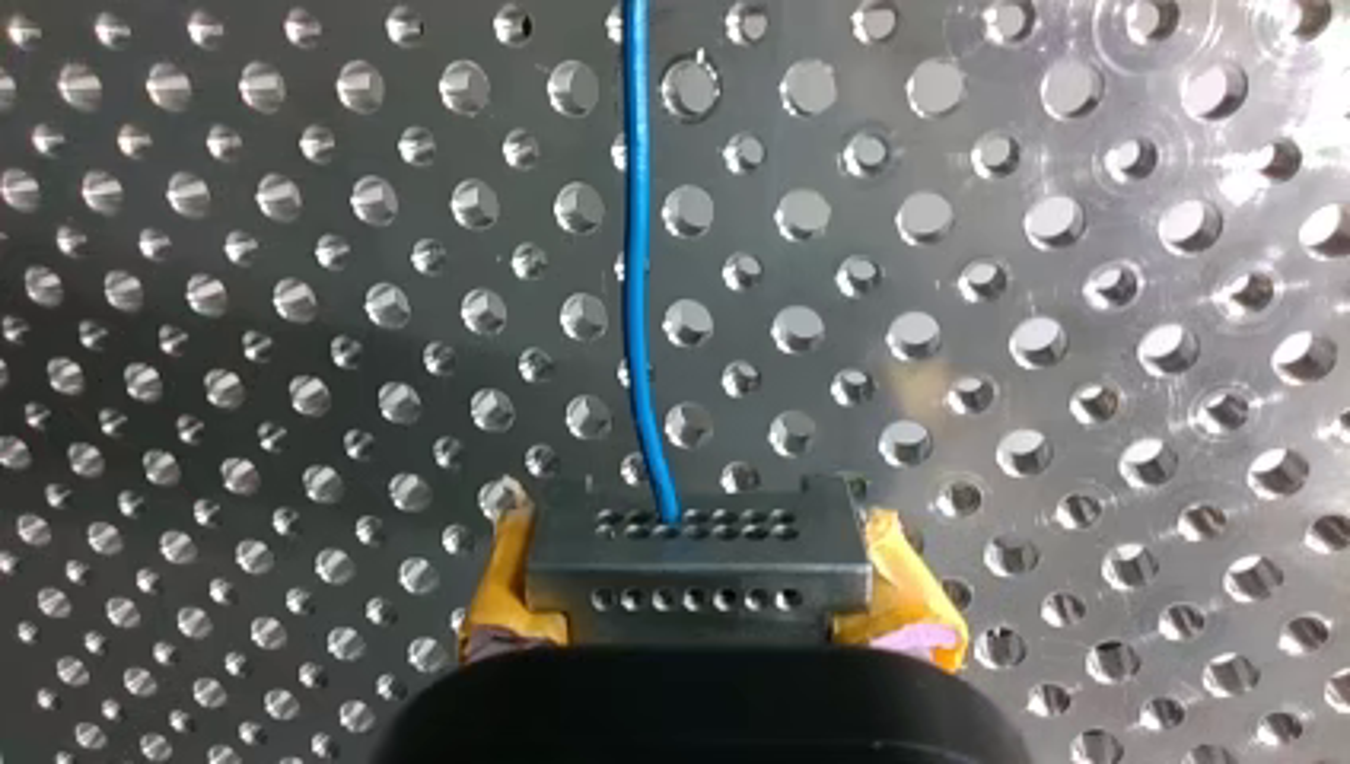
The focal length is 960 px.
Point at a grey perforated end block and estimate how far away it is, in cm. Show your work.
Pixel: (737, 577)
Opposite edges: (530, 560), (867, 560)
Size in the image = 867 - 530 = 337 px
True size: about 4.0 cm
Depth = focal length * true size / size in the image = 960 * 4.0 / 337 = 11.4 cm
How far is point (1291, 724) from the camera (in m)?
0.176
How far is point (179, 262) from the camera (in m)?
0.194
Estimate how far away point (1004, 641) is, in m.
0.183
